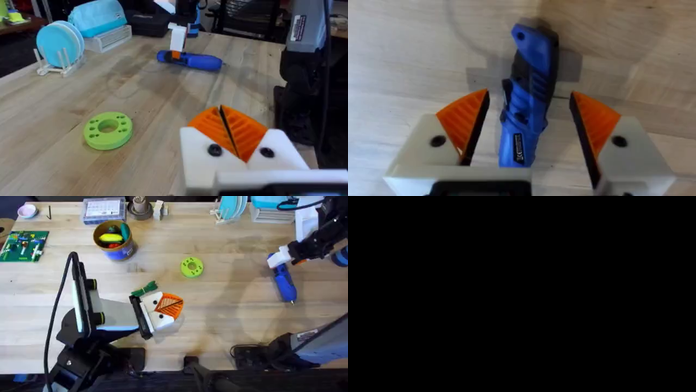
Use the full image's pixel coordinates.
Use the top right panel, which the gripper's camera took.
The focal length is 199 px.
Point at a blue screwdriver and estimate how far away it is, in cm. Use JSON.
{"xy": [530, 92], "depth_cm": 20.0}
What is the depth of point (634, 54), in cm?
22.3
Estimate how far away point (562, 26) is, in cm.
20.5
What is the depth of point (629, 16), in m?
0.20
